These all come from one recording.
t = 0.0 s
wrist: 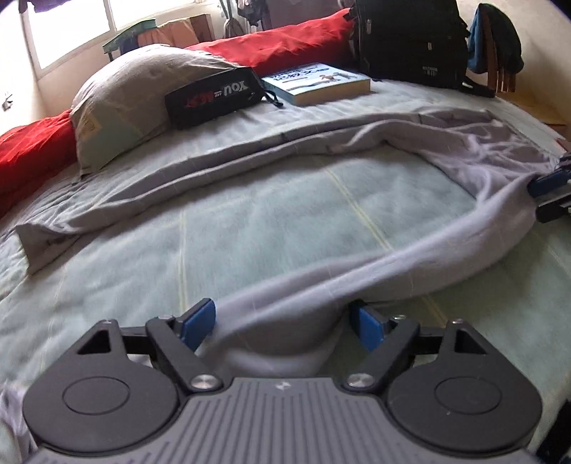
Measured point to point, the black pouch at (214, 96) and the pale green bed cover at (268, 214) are 0.382 meters apart.
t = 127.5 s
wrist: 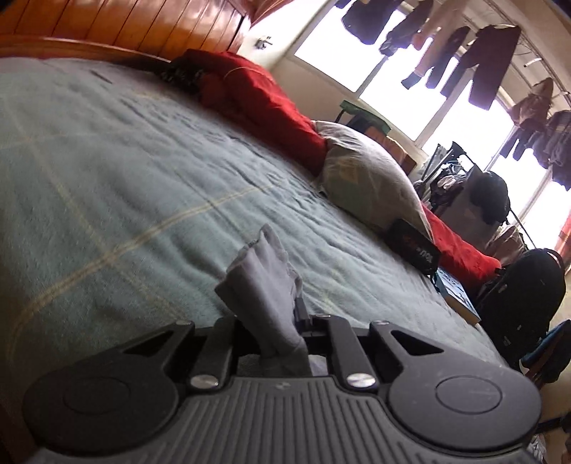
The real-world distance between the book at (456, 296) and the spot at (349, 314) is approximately 0.599 meters.
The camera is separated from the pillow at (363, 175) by 0.721 meters.
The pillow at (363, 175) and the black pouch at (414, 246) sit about 0.249 meters from each other.
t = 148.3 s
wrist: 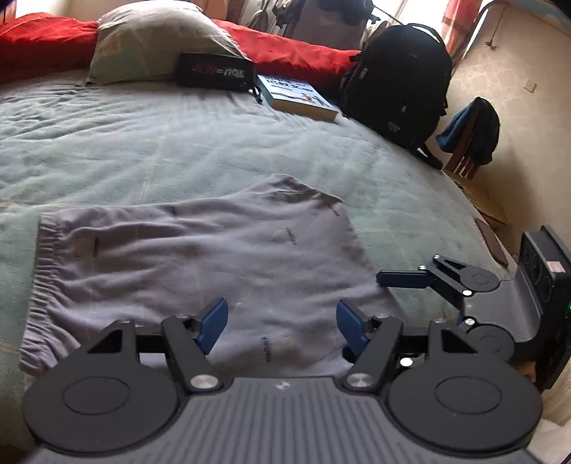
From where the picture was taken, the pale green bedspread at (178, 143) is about 0.337 meters away.
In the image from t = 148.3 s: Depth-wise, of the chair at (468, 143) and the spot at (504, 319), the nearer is the spot at (504, 319).
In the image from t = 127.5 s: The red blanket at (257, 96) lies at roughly 0.753 meters from the camera.
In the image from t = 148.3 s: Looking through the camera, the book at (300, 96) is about 0.640 meters away.
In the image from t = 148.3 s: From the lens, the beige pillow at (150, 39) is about 0.460 meters away.
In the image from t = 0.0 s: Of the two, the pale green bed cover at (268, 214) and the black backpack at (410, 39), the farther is the black backpack.
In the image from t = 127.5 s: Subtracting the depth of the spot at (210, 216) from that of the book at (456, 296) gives 0.409 meters.
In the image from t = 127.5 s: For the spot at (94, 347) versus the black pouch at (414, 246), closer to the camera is the spot at (94, 347).
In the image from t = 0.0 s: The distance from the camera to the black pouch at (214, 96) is 0.478 meters.
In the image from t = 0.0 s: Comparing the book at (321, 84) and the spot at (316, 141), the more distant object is the book at (321, 84).
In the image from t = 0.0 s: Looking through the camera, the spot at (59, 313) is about 0.187 meters away.
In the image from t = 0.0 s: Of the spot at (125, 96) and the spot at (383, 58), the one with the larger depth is the spot at (383, 58).
